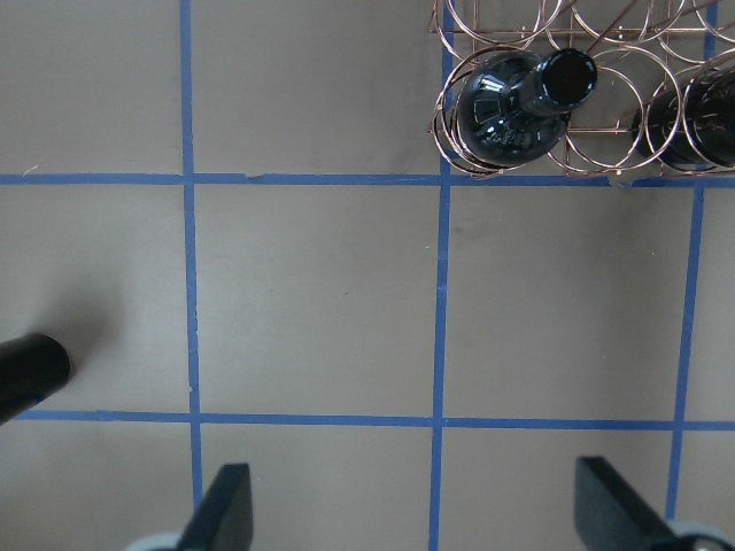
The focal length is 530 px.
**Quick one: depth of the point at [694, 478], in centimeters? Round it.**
It's roughly 53 centimeters from the lens.

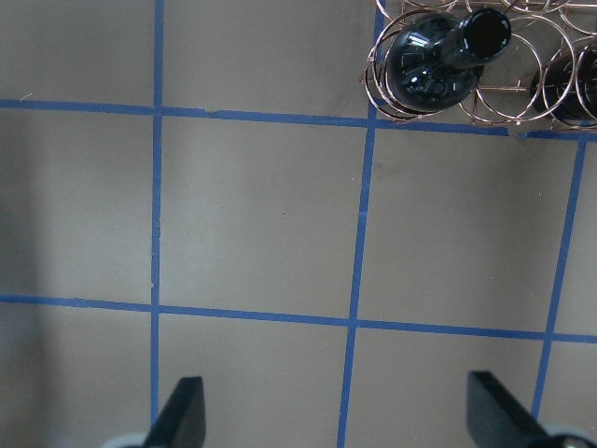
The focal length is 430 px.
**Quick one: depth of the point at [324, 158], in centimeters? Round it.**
It's roughly 50 centimeters from the lens.

